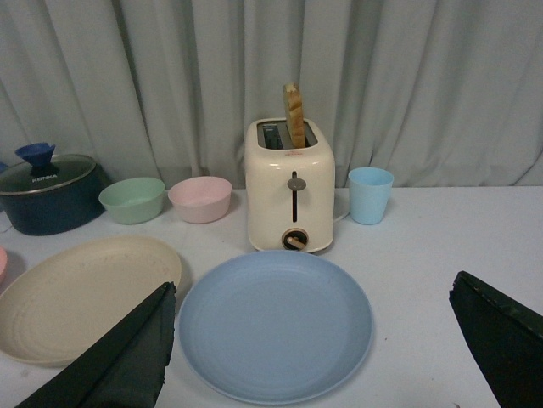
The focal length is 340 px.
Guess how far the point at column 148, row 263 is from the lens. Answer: around 511 mm
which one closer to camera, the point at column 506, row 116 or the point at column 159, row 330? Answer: the point at column 159, row 330
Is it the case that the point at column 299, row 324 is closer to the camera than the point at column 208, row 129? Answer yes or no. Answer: yes
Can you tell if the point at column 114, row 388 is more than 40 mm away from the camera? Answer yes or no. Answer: yes
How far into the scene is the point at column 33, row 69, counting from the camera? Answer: around 591 mm
